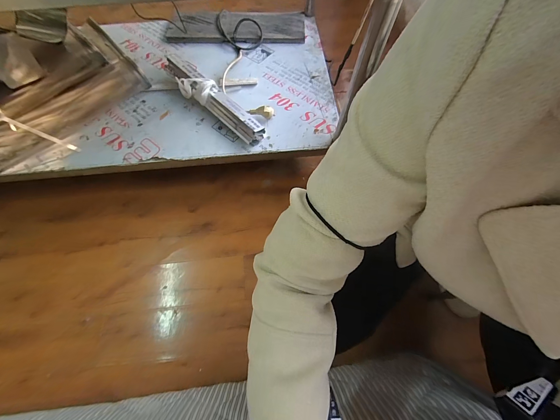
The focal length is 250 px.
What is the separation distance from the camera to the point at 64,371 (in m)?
0.663

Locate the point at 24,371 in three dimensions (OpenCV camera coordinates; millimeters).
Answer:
(-690, 435, 663)

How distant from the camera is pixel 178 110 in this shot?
2.623 ft

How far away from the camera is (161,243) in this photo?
2.662 feet

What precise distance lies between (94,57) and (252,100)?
537 millimetres

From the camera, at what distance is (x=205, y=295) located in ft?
2.402

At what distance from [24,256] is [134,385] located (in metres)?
0.579

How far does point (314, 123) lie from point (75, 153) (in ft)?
2.391

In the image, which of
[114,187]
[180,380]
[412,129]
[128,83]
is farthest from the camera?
[114,187]

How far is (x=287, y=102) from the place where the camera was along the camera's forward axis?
0.808 m

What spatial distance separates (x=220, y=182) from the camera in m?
0.895

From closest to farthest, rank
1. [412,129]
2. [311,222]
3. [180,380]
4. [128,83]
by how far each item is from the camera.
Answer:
[412,129] → [311,222] → [180,380] → [128,83]

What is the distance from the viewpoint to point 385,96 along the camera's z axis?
0.507 ft

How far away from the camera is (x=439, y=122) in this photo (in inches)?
4.55

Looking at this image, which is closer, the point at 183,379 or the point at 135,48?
the point at 183,379

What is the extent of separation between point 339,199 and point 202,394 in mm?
606

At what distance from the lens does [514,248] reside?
16.2cm

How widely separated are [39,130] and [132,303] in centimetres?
56.5

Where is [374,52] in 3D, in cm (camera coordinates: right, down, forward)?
(18.2, -30.3, 47.3)

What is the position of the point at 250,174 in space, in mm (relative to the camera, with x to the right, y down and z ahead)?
(-108, -130, 895)

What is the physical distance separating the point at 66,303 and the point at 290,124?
87.3 centimetres

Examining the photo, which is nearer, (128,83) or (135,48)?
(128,83)
